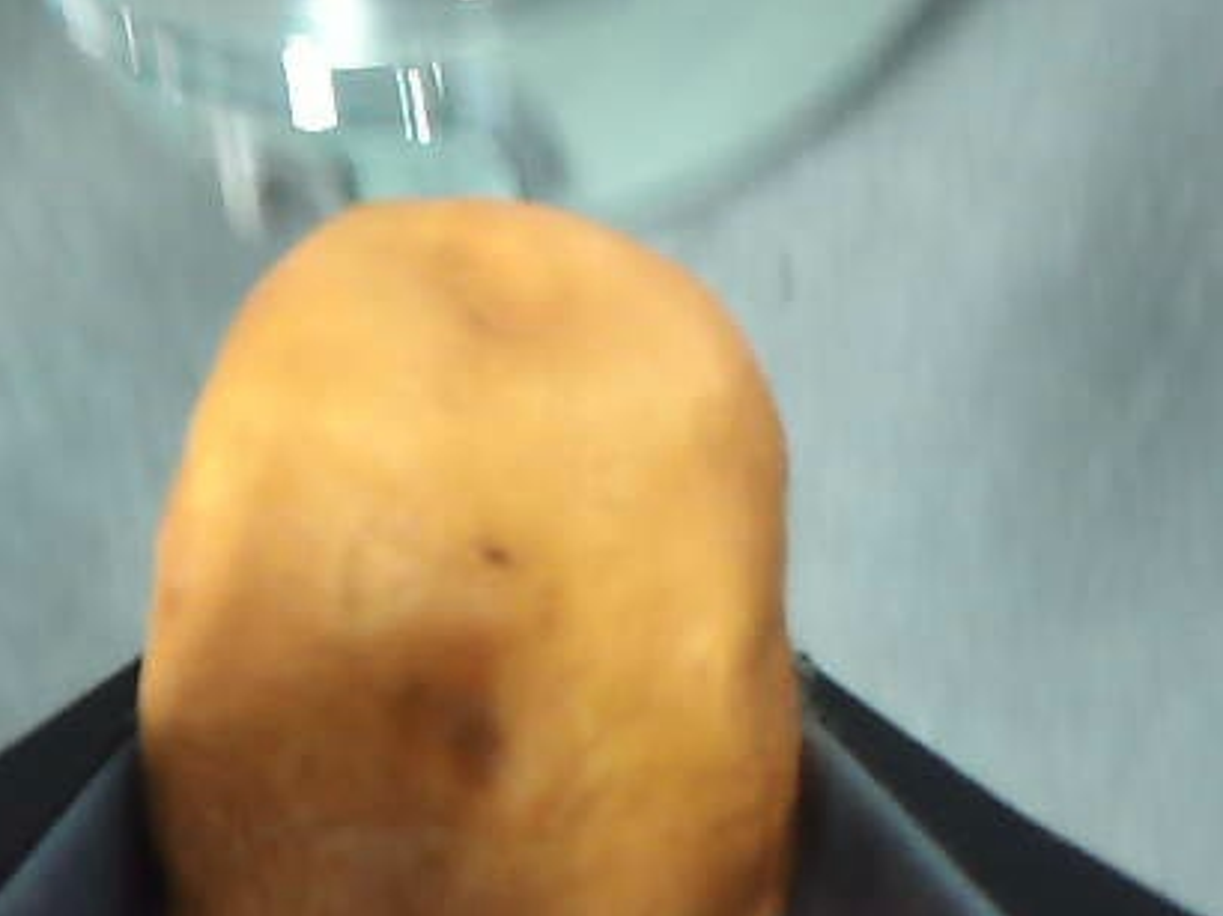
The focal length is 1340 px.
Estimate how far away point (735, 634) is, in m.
0.095
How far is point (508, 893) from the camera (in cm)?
8.6
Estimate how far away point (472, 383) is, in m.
0.092
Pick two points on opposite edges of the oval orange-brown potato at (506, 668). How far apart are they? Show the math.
Physical size ≈ 4.8 cm
Opposite edges: (147, 668), (788, 668)
Size in pixels = 788 − 147 = 641 px
